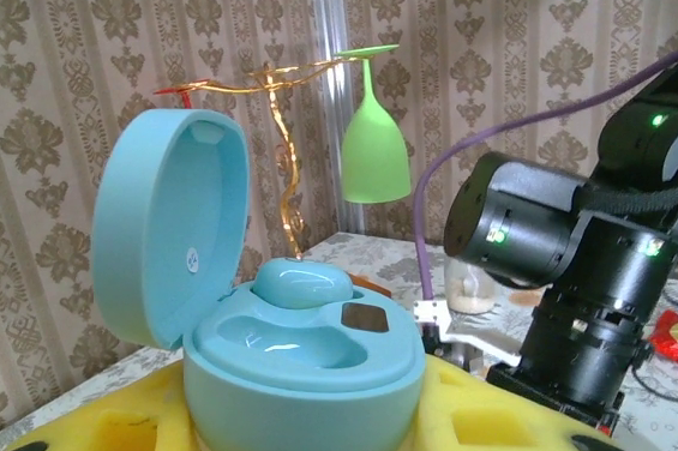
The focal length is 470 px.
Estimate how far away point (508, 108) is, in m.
0.744
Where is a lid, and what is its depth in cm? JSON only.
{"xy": [171, 203], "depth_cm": 8.1}
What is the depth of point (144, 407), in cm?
7.1
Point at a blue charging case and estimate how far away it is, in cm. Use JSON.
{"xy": [312, 409], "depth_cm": 5.9}
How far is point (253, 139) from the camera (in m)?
0.788
